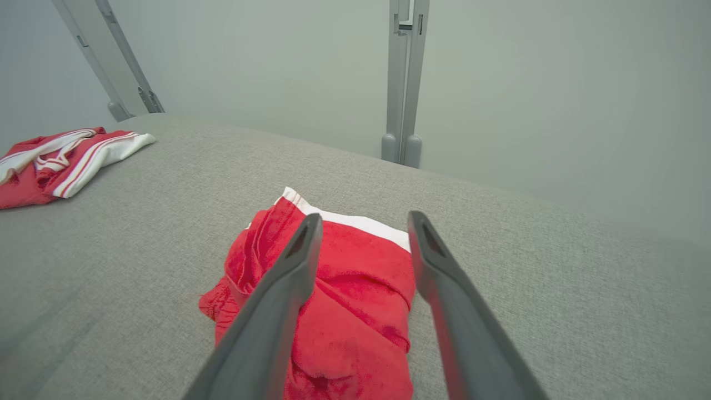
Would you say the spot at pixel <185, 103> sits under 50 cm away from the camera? no
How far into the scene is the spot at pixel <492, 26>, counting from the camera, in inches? Depth: 19.1 in.
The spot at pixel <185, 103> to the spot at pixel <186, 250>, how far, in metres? About 0.958 m, straight-line.
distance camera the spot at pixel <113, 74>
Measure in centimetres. It's 94.3 cm away.
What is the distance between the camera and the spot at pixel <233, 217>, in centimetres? I'd estimate 32.3 cm.
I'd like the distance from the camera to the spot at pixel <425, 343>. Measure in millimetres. Looks like 218 mm.
